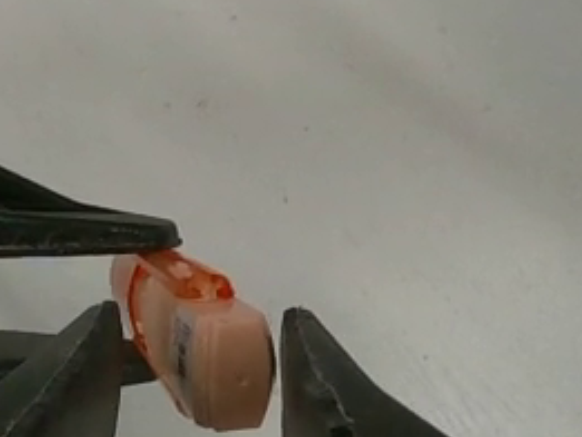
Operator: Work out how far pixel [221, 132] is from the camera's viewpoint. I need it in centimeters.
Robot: 42.8
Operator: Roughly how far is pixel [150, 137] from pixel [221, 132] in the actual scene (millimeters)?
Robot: 41
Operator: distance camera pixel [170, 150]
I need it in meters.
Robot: 0.438
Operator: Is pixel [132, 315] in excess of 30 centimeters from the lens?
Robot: No
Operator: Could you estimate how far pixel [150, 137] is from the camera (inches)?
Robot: 17.5
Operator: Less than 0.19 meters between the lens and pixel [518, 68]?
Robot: No
